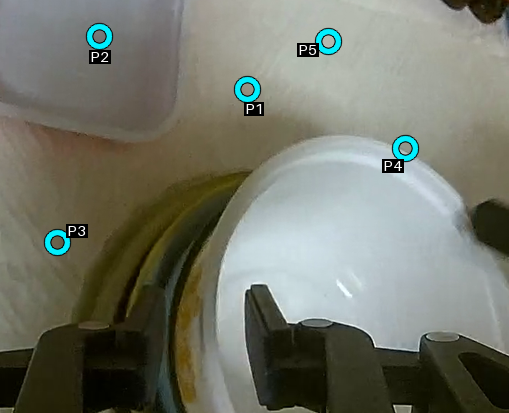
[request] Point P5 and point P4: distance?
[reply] 9.3 centimetres
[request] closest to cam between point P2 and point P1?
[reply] Point P2
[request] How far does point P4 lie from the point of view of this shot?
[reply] 40.4 centimetres
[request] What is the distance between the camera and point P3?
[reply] 27.0 centimetres
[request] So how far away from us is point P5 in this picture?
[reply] 39.0 centimetres
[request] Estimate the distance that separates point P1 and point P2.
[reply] 9.6 centimetres
